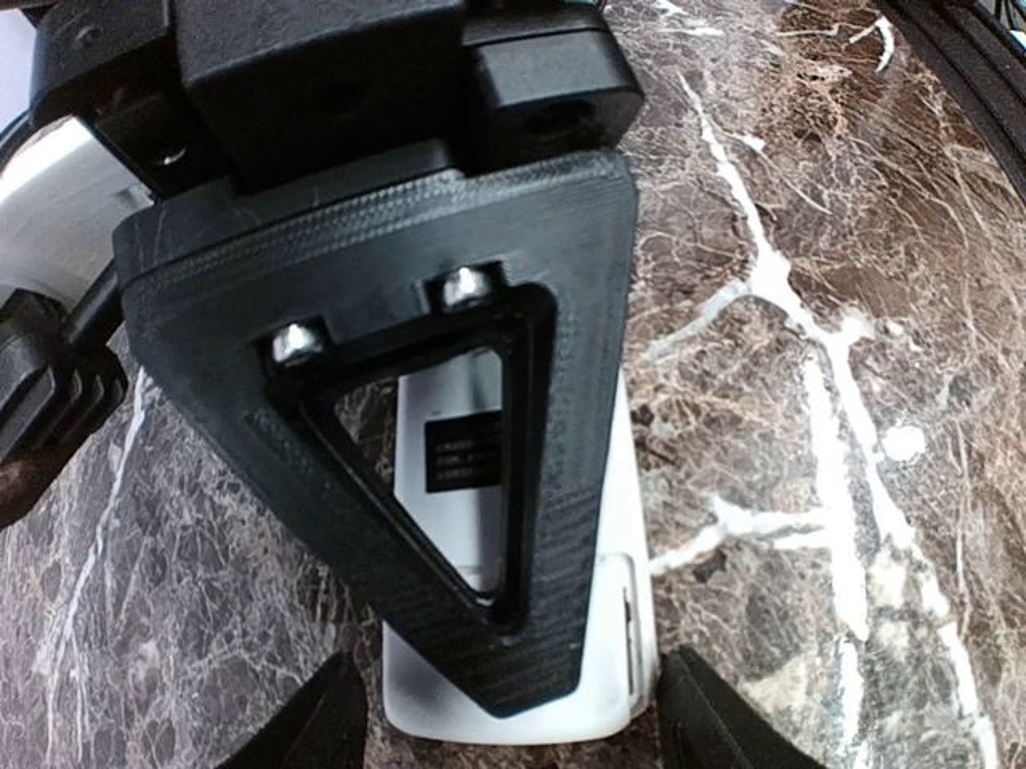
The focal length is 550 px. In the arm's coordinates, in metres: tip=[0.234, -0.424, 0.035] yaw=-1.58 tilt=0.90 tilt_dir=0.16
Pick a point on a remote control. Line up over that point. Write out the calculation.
Remote control: at (601, 641)
Going straight down, the gripper lands at: (512, 678)
Gap right in the image ≈ 0.017 m
Gap up in the image ≈ 0.006 m
Image right, in the arm's axes = (cos(yaw), sin(yaw)) = (cos(-1.58), sin(-1.58)) = (-0.009, -1.000)
Image up, in the arm's axes = (-sin(yaw), cos(yaw)) = (1.000, -0.009)
Move = gap right × image right + gap up × image up = 0.017 × (-0.009, -1.000) + 0.006 × (1.000, -0.009) = (0.006, -0.017) m
Target = tip + move = (0.234, -0.424) + (0.006, -0.017) = (0.240, -0.441) m
Length of the move = √(0.006² + (-0.017)²) = 0.018 m
Already lined up (within 0.02 m)? 0.018 < 0.02, so yes
